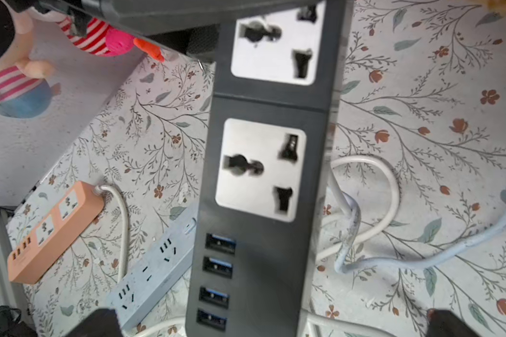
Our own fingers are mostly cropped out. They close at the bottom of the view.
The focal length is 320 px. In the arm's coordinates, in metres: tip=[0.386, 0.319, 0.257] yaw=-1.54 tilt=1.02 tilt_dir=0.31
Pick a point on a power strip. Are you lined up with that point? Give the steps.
Power strip: at (265, 162)
Where the gripper would land, going straight down: (382, 333)
Offset right in the picture ~ -0.009 m
Offset up in the picture ~ 0.056 m
Picture right, in the arm's axes = (cos(yaw), sin(yaw)) = (cos(-1.54), sin(-1.54)) = (0.031, -1.000)
Picture up, in the arm's axes = (-sin(yaw), cos(yaw)) = (1.000, 0.031)
Move = offset right * picture right + offset up * picture up = -0.009 * (0.031, -1.000) + 0.056 * (1.000, 0.031) = (0.056, 0.011) m
Goal = tip + move = (0.386, 0.319) + (0.056, 0.011) = (0.442, 0.330) m
Length of the move = sqrt(0.056**2 + 0.011**2) = 0.057 m
Lined up (within 0.02 m)? 0.057 >= 0.02, so no
